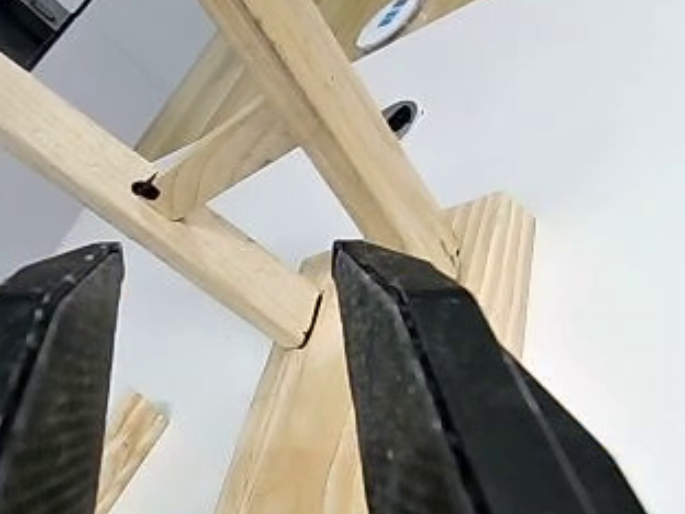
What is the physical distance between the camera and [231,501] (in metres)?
0.306

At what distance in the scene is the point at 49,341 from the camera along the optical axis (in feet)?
0.213

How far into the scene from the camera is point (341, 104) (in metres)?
0.245

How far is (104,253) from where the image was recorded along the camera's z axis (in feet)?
0.284

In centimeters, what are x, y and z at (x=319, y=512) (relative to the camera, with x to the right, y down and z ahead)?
(-1.0, 10.1, 27.0)

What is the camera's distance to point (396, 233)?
274mm

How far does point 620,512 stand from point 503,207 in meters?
0.263

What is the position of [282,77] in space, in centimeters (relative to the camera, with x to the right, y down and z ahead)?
(-2.1, -6.2, 22.9)

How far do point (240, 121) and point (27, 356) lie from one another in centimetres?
21.7

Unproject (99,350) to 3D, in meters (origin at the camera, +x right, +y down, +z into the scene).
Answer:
(-0.031, 0.012, 0.083)

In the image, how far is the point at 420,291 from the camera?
0.257 feet

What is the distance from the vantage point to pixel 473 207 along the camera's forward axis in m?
0.328

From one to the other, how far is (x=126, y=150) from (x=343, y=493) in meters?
0.193

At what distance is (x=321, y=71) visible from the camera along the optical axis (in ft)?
0.775

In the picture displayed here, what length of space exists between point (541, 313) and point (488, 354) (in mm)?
232

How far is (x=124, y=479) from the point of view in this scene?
424mm

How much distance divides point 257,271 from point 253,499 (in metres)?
0.113
